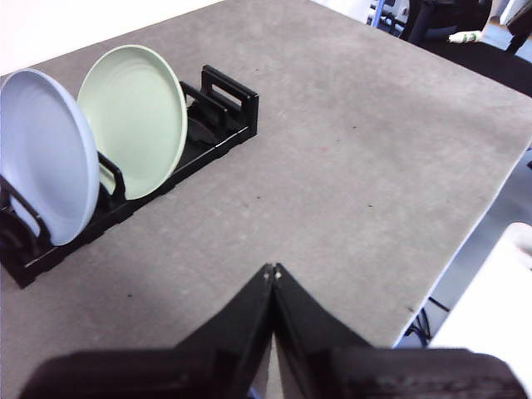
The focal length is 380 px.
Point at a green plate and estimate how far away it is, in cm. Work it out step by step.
Location: (130, 97)
Edges: (110, 50), (165, 179)
Apparent span = √((165 - 110)² + (179 - 50)²) = 140 px
Physical span ≈ 18.5 cm
Distance from the camera = focal length · physical span / apparent span = 380 · 18.5 / 140 = 50.2 cm
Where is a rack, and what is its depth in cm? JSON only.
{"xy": [222, 124], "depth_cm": 58.2}
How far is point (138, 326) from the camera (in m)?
0.417
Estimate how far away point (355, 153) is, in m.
0.630
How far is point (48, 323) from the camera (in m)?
0.410
